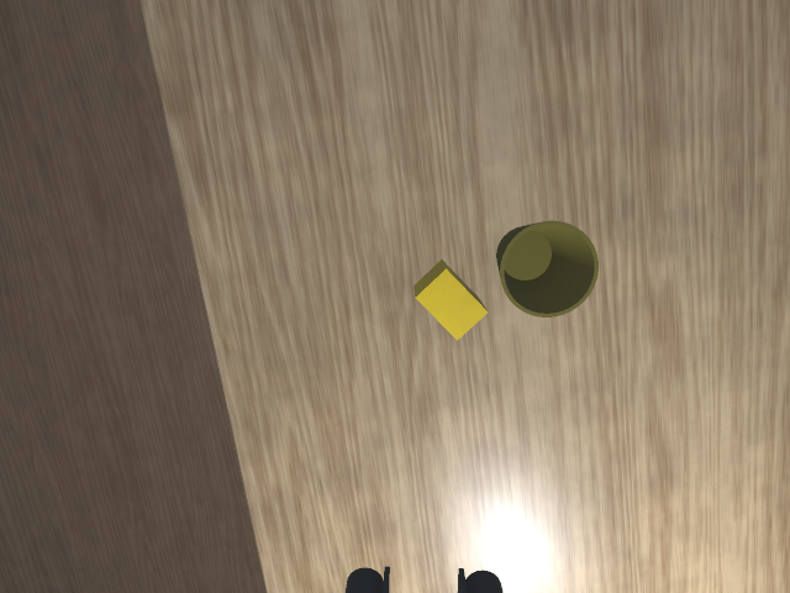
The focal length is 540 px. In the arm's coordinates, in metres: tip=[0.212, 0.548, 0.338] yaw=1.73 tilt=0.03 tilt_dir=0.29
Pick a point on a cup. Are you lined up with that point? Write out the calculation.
Cup: at (547, 267)
Where the gripper would land: (409, 309)
Gap right in the image ≈ 0.121 m
Gap up in the image ≈ 0.039 m
Image right, in the arm's axes = (cos(yaw), sin(yaw)) = (cos(1.73), sin(1.73)) = (-0.159, 0.987)
Image up, in the arm's axes = (-sin(yaw), cos(yaw)) = (-0.987, -0.159)
Move = gap right × image right + gap up × image up = 0.121 × (-0.159, 0.987) + 0.039 × (-0.987, -0.159) = (-0.058, 0.113) m
Goal = tip + move = (0.212, 0.548) + (-0.058, 0.113) = (0.154, 0.661) m
Distance to move = √((-0.058)² + 0.113²) = 0.127 m
Lined up (within 0.02 m)? 0.127 ≥ 0.02, so no
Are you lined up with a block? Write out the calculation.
Block: at (449, 300)
Where the gripper would land: (409, 309)
Gap right in the image ≈ 0.031 m
Gap up in the image ≈ 0.019 m
Image right, in the arm's axes = (cos(yaw), sin(yaw)) = (cos(1.73), sin(1.73)) = (-0.159, 0.987)
Image up, in the arm's axes = (-sin(yaw), cos(yaw)) = (-0.987, -0.159)
Move = gap right × image right + gap up × image up = 0.031 × (-0.159, 0.987) + 0.019 × (-0.987, -0.159) = (-0.024, 0.028) m
Goal = tip + move = (0.212, 0.548) + (-0.024, 0.028) = (0.188, 0.576) m
Distance to move = √((-0.024)² + 0.028²) = 0.037 m
Lined up (within 0.02 m)? 0.037 ≥ 0.02, so no
